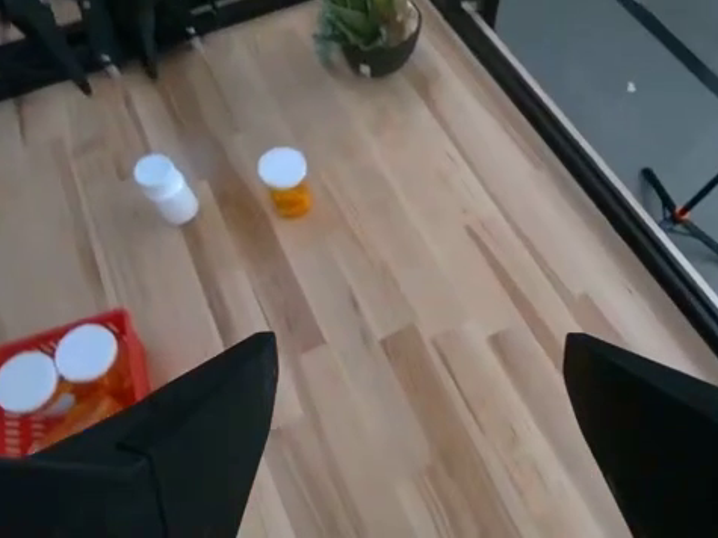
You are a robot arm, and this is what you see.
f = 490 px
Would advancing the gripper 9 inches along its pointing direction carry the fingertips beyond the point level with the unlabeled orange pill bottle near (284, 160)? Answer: No.
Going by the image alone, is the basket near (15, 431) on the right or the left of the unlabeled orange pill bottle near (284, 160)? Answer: Left.
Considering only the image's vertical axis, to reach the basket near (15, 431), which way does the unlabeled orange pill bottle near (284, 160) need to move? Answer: Down.
